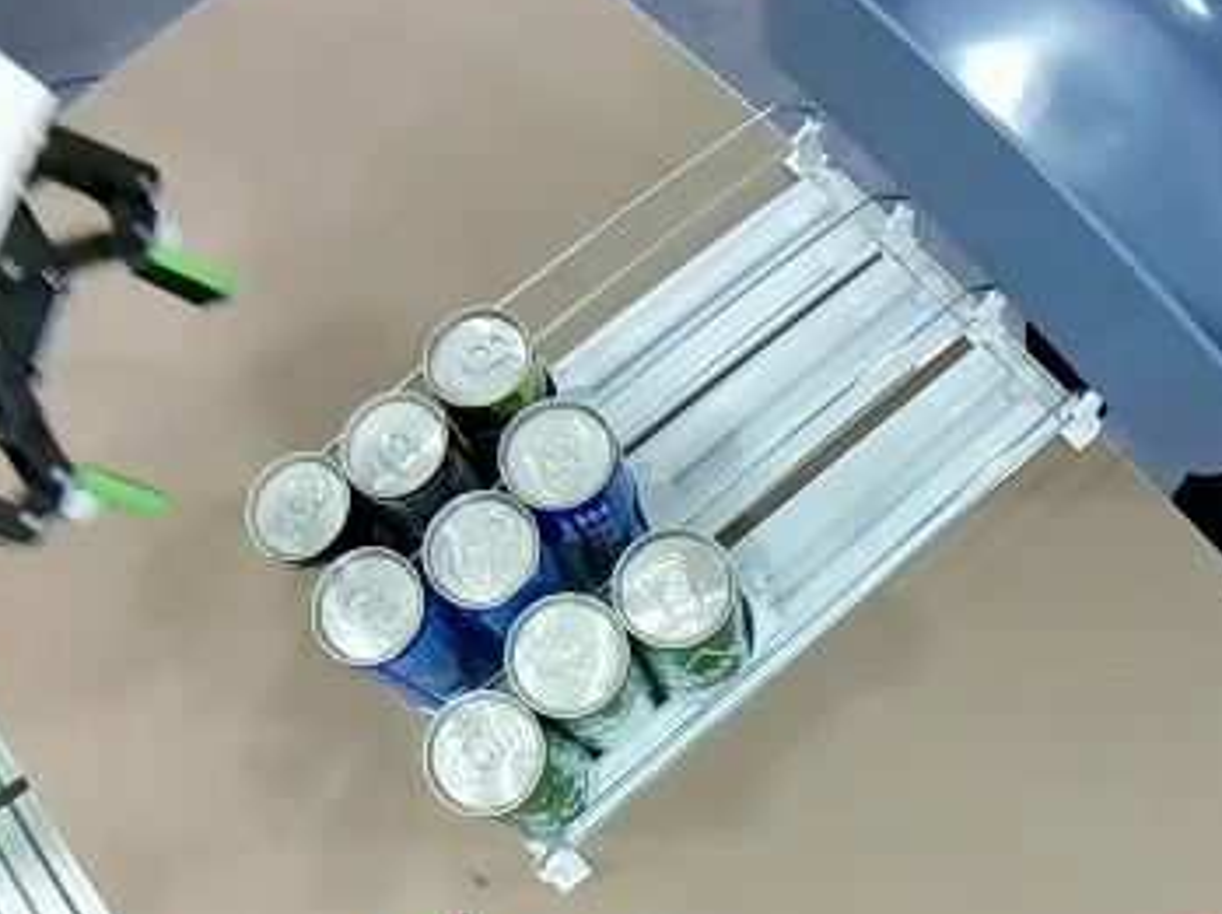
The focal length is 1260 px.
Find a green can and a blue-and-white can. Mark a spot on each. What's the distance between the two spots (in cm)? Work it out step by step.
Green can: at (677, 593), depth ≈ 51.6 cm
Blue-and-white can: at (568, 471), depth ≈ 52.9 cm
Offset in the image plane ≈ 7.1 cm
Depth offset = 52.9 - 51.6 = 1.3 cm
Total distance = √(offset in the image plane² + depth offset²) = √(7.1² + 1.3²) = 7.2 cm
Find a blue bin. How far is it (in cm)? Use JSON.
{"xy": [1167, 82], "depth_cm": 48.2}
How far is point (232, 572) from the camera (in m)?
0.669
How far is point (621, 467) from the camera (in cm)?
54.2
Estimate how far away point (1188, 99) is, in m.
0.480
